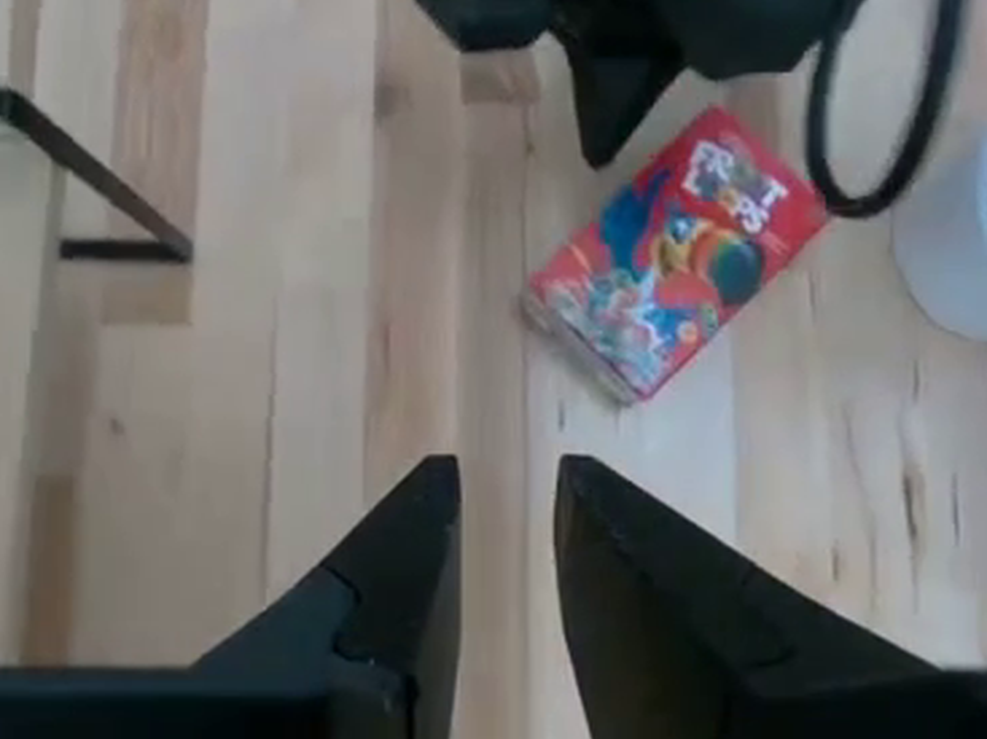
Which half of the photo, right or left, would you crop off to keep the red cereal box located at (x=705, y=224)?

left

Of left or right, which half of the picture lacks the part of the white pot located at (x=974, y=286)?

left

